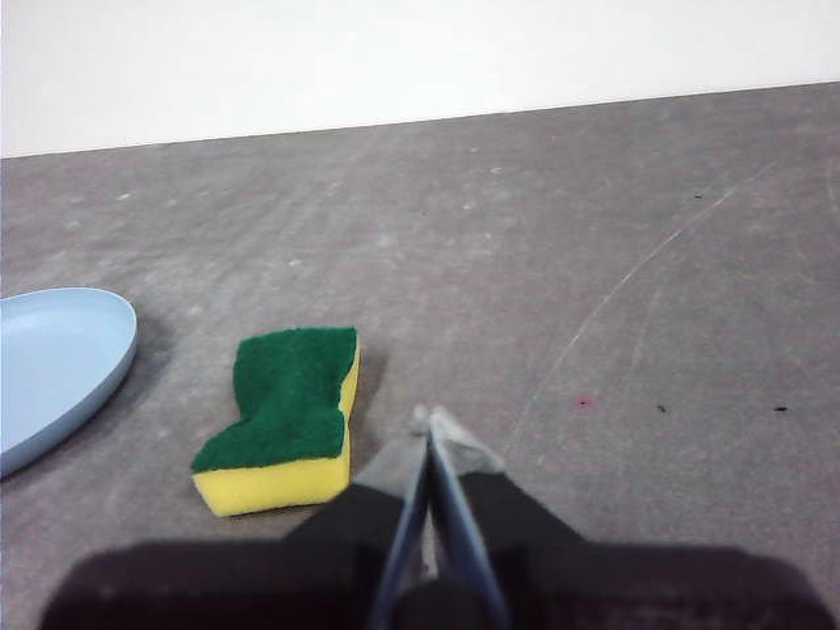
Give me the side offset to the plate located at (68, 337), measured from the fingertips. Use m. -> 0.253 metres to the left
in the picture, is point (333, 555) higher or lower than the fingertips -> lower
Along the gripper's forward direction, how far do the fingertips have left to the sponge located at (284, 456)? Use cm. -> approx. 9.7 centimetres
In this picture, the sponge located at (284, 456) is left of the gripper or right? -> left
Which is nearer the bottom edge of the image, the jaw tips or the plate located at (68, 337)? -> the jaw tips
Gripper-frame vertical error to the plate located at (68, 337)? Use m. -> 0.095 metres down
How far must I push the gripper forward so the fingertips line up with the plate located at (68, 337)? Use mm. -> approx. 268 millimetres
